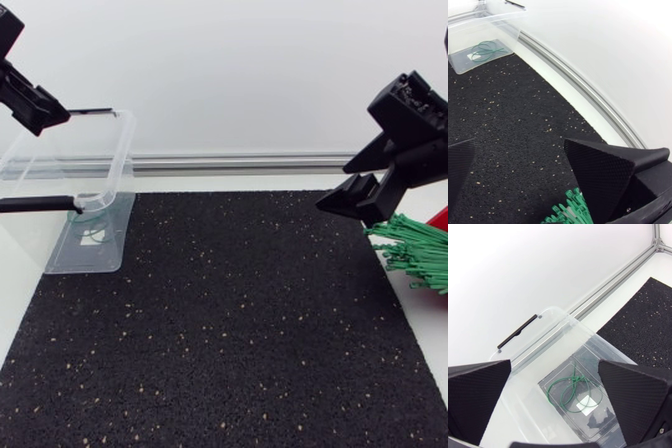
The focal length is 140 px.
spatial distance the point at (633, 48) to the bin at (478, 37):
43.3 centimetres
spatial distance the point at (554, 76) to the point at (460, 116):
33.7 centimetres
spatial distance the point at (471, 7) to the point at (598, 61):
47.5 centimetres
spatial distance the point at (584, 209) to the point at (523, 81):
37.4 centimetres
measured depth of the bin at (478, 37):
29.2 centimetres
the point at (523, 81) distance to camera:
41.3 centimetres
